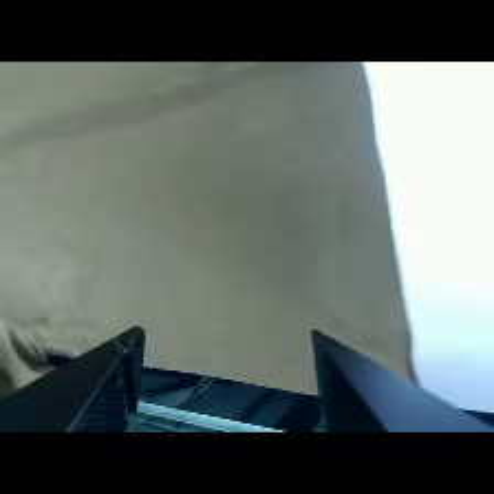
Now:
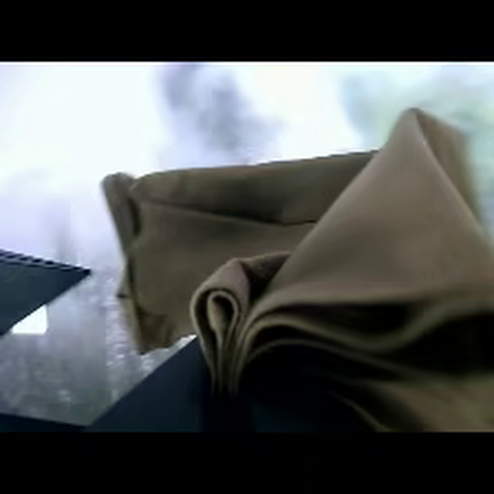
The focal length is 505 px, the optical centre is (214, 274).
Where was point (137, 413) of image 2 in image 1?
on the gripper
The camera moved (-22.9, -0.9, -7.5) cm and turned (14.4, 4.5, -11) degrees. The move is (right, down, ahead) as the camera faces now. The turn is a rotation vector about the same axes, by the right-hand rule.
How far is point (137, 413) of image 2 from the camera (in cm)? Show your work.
Match in image 1: it moves with the camera, so can't triangulate
Estimated depth ≈ 13.0 cm
